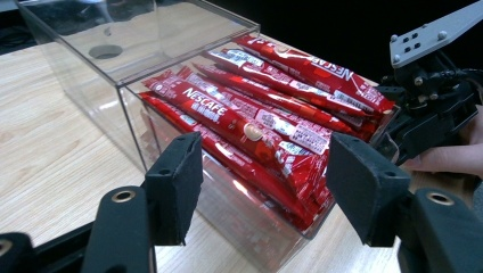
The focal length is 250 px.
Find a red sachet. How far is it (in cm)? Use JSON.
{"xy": [324, 75], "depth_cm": 19.6}
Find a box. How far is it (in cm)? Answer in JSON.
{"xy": [111, 42], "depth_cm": 32.3}
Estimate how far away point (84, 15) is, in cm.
28.5
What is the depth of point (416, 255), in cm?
6.3
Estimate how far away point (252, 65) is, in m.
0.203
